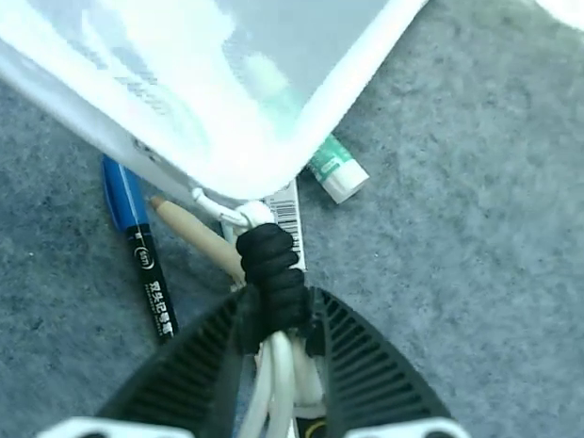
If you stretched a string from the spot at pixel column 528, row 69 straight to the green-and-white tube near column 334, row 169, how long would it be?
12.1 centimetres
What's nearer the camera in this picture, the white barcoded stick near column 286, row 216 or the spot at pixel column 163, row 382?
the spot at pixel column 163, row 382
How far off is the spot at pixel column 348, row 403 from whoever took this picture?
8.3 centimetres
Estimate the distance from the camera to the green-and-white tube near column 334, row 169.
19.4 centimetres
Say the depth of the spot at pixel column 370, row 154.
21.3 centimetres
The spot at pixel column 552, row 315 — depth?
20.0 centimetres
